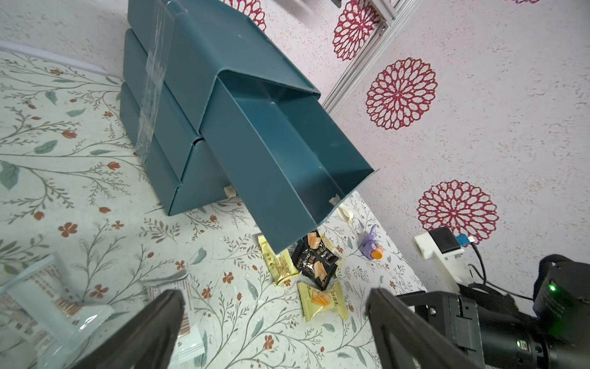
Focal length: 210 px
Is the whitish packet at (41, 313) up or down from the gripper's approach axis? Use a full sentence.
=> In the tool frame, pointing straight at the whitish packet at (41, 313) requires the gripper to move down.
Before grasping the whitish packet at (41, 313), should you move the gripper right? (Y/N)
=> N
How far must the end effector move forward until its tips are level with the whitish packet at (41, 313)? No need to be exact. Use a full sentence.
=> Only counting the approach direction, the whitish packet at (41, 313) is forward of the fingertip plane by 5cm.
